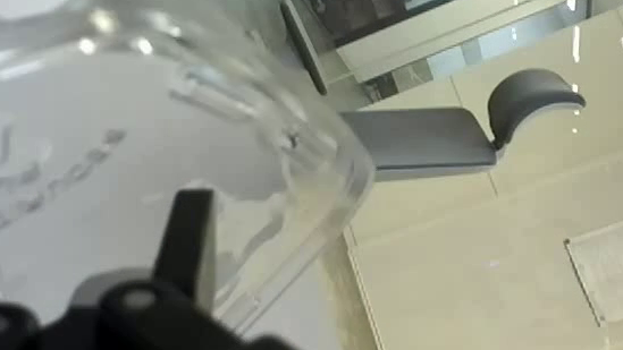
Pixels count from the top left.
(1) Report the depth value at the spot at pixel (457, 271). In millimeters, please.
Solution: approx. 4444 millimeters
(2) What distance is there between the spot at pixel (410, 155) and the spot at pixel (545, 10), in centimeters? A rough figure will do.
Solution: approx. 417 centimeters
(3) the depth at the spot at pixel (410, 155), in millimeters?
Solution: approx. 1490 millimeters
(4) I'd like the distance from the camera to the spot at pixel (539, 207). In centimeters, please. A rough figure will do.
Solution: approx. 442 centimeters
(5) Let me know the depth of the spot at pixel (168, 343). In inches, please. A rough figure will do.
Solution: approx. 4 inches
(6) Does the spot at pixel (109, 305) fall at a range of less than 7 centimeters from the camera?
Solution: no
